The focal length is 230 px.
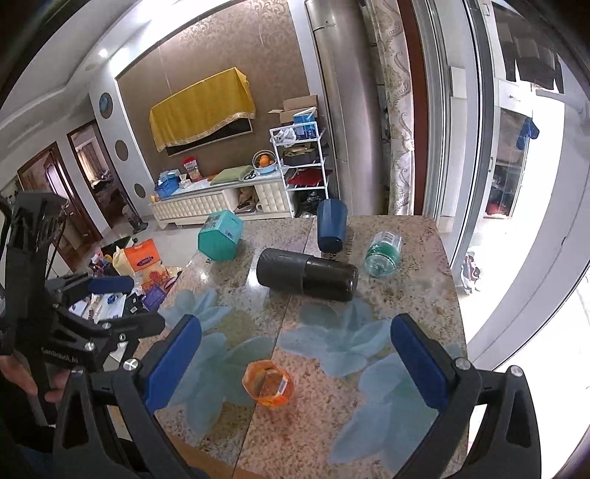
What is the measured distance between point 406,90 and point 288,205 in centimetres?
122.8

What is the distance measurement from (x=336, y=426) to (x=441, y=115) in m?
1.48

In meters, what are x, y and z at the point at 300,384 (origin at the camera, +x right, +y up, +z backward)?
(0.004, -0.203, -0.302)

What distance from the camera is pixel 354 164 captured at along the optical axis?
141.7cm

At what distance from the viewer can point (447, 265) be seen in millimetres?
402

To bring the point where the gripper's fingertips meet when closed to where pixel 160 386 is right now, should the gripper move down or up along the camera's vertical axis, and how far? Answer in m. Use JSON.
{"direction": "down", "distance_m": 0.017}

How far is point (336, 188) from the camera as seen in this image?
171.2 cm

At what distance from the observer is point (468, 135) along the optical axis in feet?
1.98

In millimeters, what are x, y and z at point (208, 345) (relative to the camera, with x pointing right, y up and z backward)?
(-171, -181, -382)

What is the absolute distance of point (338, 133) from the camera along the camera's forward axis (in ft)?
4.40

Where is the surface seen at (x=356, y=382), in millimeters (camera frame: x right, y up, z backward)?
(86, -195, -287)

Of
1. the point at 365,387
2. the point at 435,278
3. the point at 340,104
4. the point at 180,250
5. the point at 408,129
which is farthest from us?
the point at 180,250

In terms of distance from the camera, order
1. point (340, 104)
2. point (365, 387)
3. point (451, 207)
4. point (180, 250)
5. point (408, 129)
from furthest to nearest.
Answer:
point (180, 250), point (451, 207), point (340, 104), point (408, 129), point (365, 387)

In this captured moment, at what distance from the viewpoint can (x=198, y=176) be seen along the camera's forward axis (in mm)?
2170

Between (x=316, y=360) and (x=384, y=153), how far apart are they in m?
1.51

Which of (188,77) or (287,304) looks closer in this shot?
(287,304)

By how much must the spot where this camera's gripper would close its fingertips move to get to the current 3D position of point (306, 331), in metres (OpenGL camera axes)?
(0.013, -0.103, -0.243)

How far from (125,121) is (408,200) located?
3.12 m

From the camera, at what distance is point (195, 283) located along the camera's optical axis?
51.9 cm

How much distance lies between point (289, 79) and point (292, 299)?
5.776 ft

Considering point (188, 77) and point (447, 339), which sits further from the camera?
point (188, 77)

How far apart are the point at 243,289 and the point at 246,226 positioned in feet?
0.80

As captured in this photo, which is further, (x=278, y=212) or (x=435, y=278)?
(x=278, y=212)

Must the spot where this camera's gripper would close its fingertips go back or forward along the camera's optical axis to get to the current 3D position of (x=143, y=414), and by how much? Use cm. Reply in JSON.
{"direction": "back", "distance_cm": 8.6}

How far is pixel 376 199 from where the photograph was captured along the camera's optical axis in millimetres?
1585

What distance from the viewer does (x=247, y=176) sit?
1.88 meters

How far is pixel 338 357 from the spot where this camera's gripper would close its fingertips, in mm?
243
